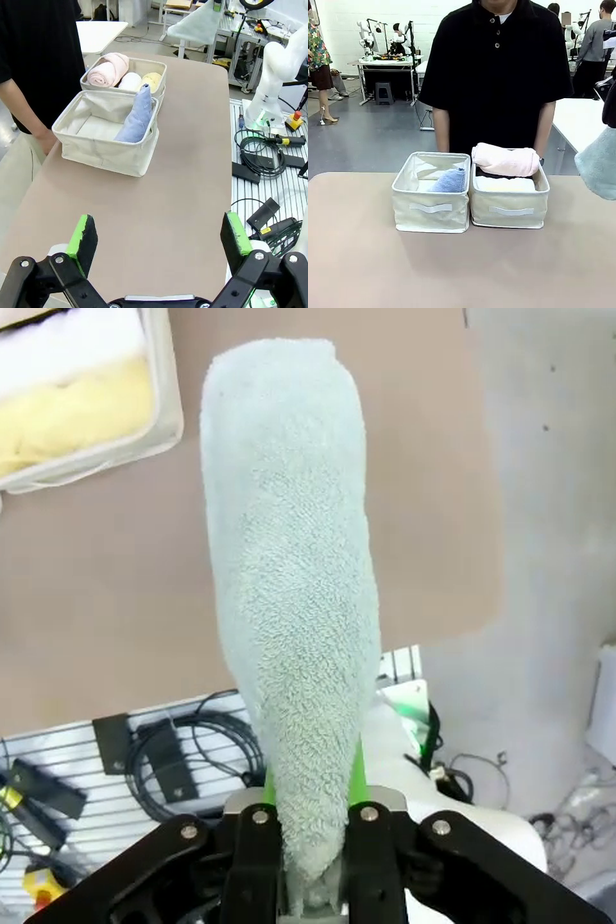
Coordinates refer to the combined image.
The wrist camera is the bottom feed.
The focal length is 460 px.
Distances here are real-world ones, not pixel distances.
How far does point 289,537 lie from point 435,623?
45.6 centimetres

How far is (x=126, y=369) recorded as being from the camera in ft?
1.19

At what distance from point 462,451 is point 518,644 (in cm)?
135.6

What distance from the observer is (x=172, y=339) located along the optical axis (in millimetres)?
429

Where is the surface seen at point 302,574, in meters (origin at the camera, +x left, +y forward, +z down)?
(0.002, 0.137, -0.012)

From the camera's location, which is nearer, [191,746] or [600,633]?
[191,746]

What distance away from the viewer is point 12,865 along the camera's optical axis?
0.73 m

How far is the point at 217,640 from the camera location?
52.9 cm

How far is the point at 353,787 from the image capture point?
121 mm

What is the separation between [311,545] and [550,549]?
171.2 cm

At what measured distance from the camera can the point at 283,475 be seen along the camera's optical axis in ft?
0.47

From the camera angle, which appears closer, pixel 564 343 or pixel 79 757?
pixel 79 757

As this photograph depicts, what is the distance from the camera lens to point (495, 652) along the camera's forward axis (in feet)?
5.46

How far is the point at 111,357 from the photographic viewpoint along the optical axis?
1.190ft

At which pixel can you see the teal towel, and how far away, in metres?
(294,591), 0.135 metres

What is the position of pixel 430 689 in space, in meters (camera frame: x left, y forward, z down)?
(-0.453, 1.669, 0.273)

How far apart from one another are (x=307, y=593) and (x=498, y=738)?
1.90 meters

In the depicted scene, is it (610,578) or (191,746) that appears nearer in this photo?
(191,746)
